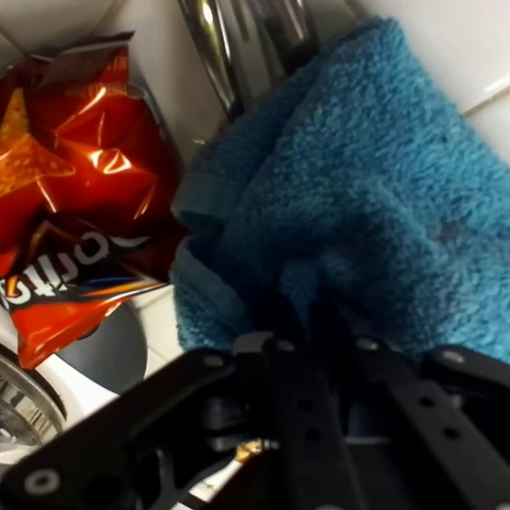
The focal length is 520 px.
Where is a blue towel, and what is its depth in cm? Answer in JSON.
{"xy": [353, 207], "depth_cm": 15.6}
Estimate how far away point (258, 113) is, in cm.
17.3
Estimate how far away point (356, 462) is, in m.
0.090
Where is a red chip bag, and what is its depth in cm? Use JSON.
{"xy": [54, 158], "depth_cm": 20.8}
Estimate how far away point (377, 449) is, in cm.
9.4
